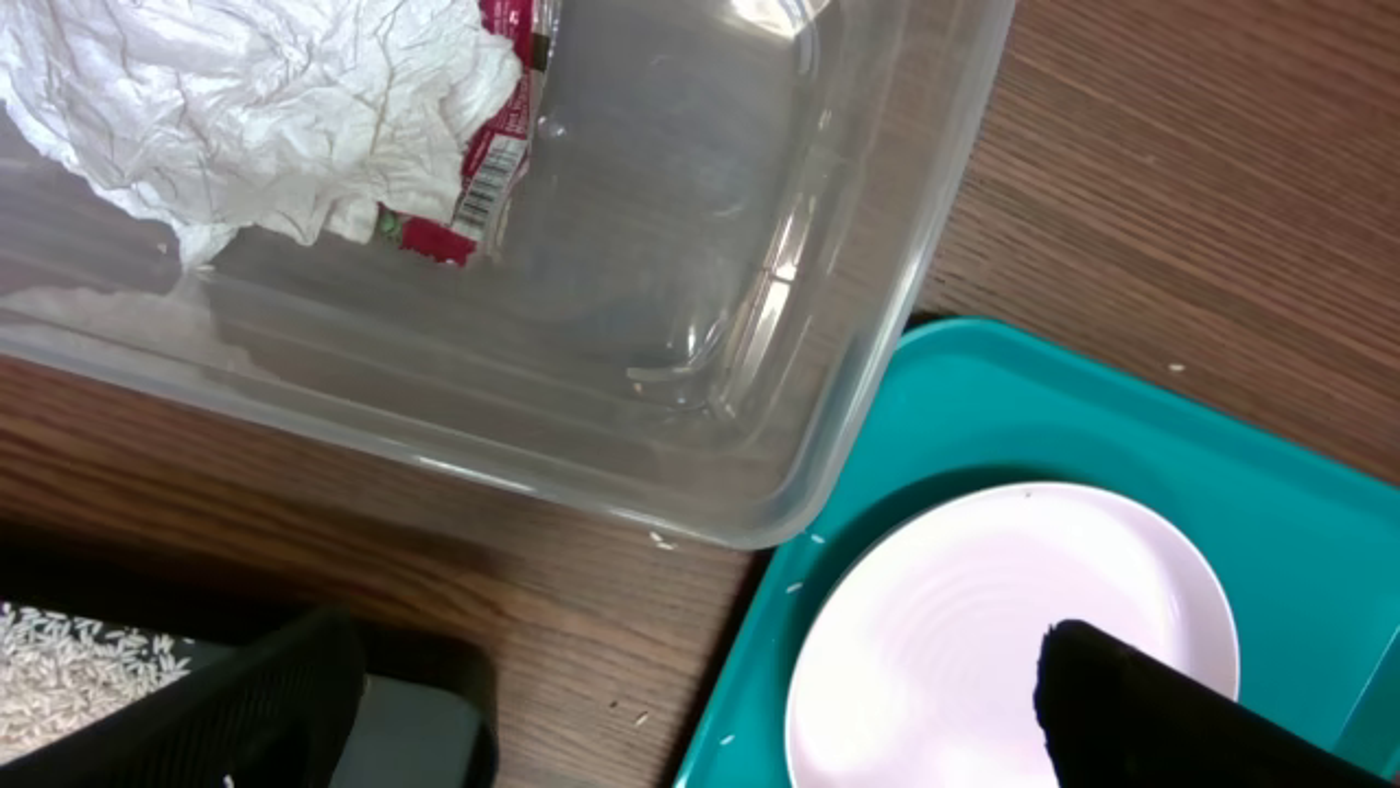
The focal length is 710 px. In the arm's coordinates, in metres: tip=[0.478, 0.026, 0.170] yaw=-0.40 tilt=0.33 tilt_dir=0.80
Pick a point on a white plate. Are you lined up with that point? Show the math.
White plate: pixel (985, 638)
Spot straight below the gripper: (660, 491)
Offset right in the picture ≈ 0.141 m
Offset up in the picture ≈ -0.093 m
Picture right, in the arm's axes = (cos(yaw), sin(yaw)) = (cos(-0.40), sin(-0.40)) = (0.921, -0.389)
Picture up, in the arm's axes = (-sin(yaw), cos(yaw)) = (0.389, 0.921)
Move = offset right × picture right + offset up × picture up = 0.141 × (0.921, -0.389) + (-0.093) × (0.389, 0.921) = (0.094, -0.141) m
Goal = tip + move = (0.478, 0.026) + (0.094, -0.141) = (0.572, -0.115) m
Length of the move = √(0.094² + (-0.141)²) = 0.169 m
Lined up (within 0.02 m)? 0.169 ≥ 0.02, so no
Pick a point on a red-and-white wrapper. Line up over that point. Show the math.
Red-and-white wrapper: pixel (493, 154)
Spot straight below the gripper: (660, 491)
Offset right in the picture ≈ -0.046 m
Offset up in the picture ≈ 0.086 m
Picture right, in the arm's axes = (cos(yaw), sin(yaw)) = (cos(-0.40), sin(-0.40)) = (0.921, -0.389)
Picture up, in the arm's axes = (-sin(yaw), cos(yaw)) = (0.389, 0.921)
Move = offset right × picture right + offset up × picture up = -0.046 × (0.921, -0.389) + 0.086 × (0.389, 0.921) = (-0.009, 0.097) m
Goal = tip + move = (0.478, 0.026) + (-0.009, 0.097) = (0.469, 0.123) m
Length of the move = √((-0.009)² + 0.097²) = 0.097 m
Lined up before the move (within 0.02 m)? 0.097 ≥ 0.02, so no
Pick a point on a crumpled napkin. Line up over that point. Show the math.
Crumpled napkin: pixel (243, 110)
Spot straight below the gripper: (660, 491)
Offset right in the picture ≈ -0.111 m
Offset up in the picture ≈ 0.094 m
Picture right, in the arm's axes = (cos(yaw), sin(yaw)) = (cos(-0.40), sin(-0.40)) = (0.921, -0.389)
Picture up, in the arm's axes = (-sin(yaw), cos(yaw)) = (0.389, 0.921)
Move = offset right × picture right + offset up × picture up = -0.111 × (0.921, -0.389) + 0.094 × (0.389, 0.921) = (-0.066, 0.130) m
Goal = tip + move = (0.478, 0.026) + (-0.066, 0.130) = (0.412, 0.156) m
Length of the move = √((-0.066)² + 0.130²) = 0.146 m
Lined up before the move (within 0.02 m)? 0.146 ≥ 0.02, so no
